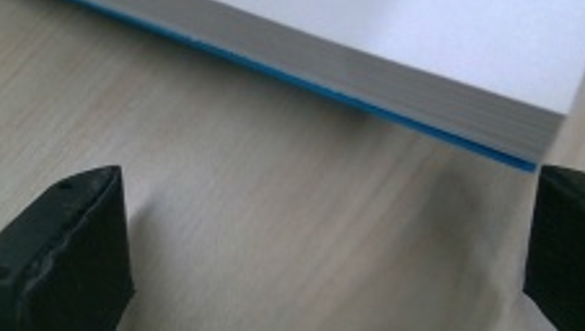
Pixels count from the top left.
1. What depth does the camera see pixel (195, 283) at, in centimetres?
11.1 cm, roughly.
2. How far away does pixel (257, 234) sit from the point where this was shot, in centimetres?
Pixel (257, 234) sits about 11.5 cm away.
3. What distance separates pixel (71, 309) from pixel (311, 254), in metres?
Straight line: 0.055 m.
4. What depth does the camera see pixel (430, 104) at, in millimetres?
Looks like 95 mm.
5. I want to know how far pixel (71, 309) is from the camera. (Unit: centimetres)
Its depth is about 7.0 cm.
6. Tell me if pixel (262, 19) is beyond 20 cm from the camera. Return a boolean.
false
